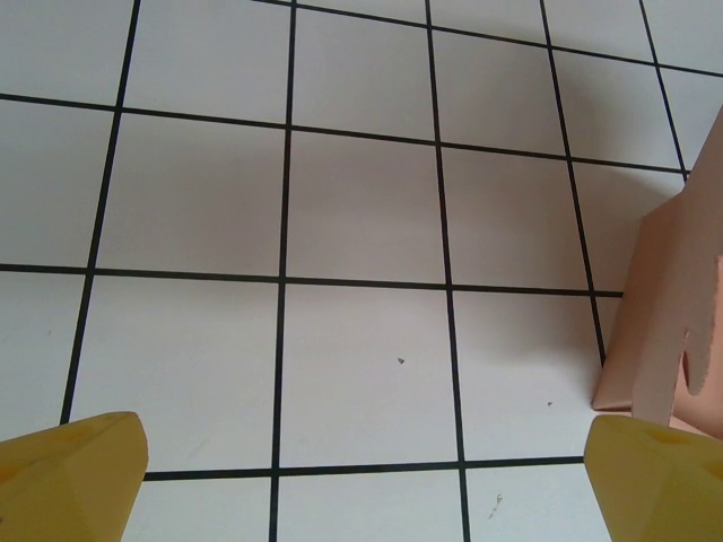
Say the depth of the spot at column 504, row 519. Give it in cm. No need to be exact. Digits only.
24
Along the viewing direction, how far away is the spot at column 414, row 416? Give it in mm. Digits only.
244
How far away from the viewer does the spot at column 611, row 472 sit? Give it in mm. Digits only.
85
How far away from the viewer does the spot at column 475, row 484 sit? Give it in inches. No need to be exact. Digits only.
9
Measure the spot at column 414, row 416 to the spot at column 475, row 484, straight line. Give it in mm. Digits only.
49
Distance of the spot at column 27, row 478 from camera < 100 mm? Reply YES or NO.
YES
